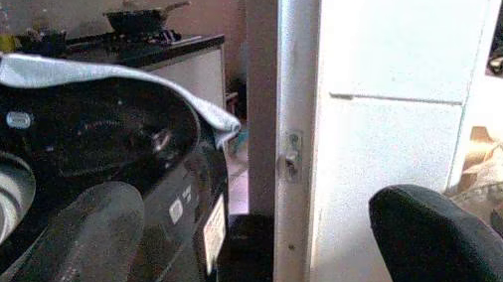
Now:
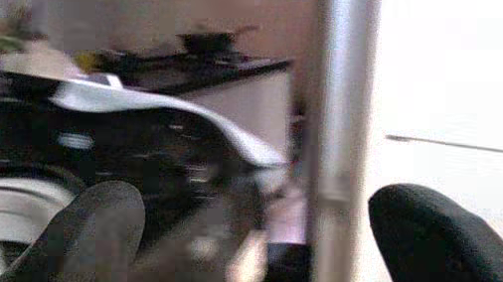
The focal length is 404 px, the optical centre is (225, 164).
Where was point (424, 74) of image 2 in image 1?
[367, 31]
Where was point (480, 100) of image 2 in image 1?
[417, 53]
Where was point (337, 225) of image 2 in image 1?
[292, 185]
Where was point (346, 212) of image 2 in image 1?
[299, 174]
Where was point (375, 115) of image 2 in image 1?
[322, 73]
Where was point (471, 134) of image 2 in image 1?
[410, 85]
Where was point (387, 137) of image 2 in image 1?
[334, 94]
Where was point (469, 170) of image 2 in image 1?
[410, 119]
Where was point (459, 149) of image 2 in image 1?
[400, 100]
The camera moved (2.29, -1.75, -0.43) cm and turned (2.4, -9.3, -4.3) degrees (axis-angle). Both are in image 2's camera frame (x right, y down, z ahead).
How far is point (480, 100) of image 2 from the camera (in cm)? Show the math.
Match in image 1: (417, 53)
Lens distortion: small
Corrected for the turn = (417, 53) rotated by (-2.4, 9.3, 4.3) degrees = (510, 79)
Parallax in x = 510 - 480 = 30 px
Pixels from centre = 510 - 225 = 285 px
Depth = (focal length * move right - pixels from centre * move ahead) / parallax = (404 * 2.29 - 285 * (-0.43)) / 30 = (925.16 - (-122.55)) / 30 = 1047.71 / 30 = 34.9 cm
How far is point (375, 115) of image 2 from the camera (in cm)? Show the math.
Match in image 1: (322, 73)
Lens distortion: small
Corrected for the turn = (322, 73) rotated by (-2.4, 9.3, 4.3) degrees = (400, 96)
Parallax in x = 400 - 375 = 25 px
Pixels from centre = 400 - 225 = 175 px
Depth = (focal length * move right - pixels from centre * move ahead) / parallax = (404 * 2.29 - 175 * (-0.43)) / 25 = (925.16 - (-75.25)) / 25 = 1000.41 / 25 = 40.0 cm
